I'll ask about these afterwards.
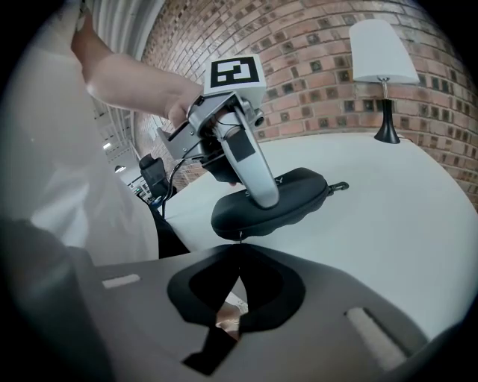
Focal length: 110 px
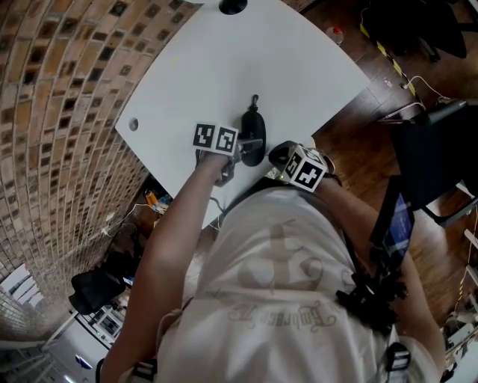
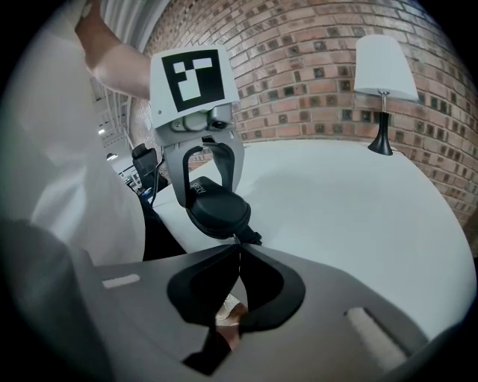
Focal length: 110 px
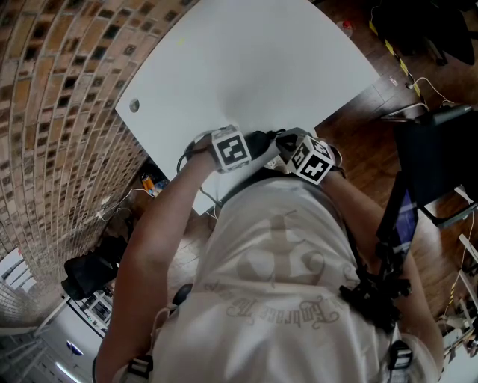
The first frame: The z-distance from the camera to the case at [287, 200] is 4.3 inches.
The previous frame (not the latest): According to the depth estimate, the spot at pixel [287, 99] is 15.8 inches from the camera.
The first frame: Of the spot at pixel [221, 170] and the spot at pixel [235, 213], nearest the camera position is the spot at pixel [235, 213].
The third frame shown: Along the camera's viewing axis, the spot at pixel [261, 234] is 5.6 inches out.
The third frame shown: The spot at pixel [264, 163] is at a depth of 13.1 inches.
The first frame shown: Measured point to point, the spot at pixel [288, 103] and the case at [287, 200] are 20.5 inches apart.
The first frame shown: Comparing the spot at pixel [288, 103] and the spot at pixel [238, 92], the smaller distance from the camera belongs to the spot at pixel [238, 92].
